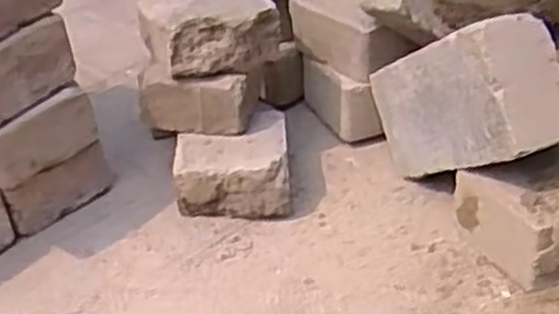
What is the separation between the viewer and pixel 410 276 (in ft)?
2.281

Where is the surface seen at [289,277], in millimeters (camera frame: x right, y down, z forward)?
(9, 102, 711)

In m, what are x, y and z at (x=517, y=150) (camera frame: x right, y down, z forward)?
(0.175, -0.005, 0.627)

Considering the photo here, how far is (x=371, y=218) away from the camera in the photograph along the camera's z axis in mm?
765

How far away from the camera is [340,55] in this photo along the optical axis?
0.822 m

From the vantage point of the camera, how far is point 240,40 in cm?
73.3

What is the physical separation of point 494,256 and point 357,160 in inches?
7.24

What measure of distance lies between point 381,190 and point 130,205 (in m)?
0.236

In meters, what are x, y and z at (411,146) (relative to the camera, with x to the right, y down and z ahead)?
(0.121, -0.009, 0.774)

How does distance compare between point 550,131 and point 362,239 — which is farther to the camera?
point 362,239

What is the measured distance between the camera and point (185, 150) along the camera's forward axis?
30.07 inches

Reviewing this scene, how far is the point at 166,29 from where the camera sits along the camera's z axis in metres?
0.719

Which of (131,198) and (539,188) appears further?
(131,198)

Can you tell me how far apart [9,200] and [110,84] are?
284mm

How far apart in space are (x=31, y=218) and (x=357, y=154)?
32.0 cm

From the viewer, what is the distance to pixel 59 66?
2.336 ft

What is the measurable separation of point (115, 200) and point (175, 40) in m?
0.173

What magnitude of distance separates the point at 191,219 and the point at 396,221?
0.185m

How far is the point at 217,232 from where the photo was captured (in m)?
0.757

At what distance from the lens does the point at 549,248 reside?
2.101 feet
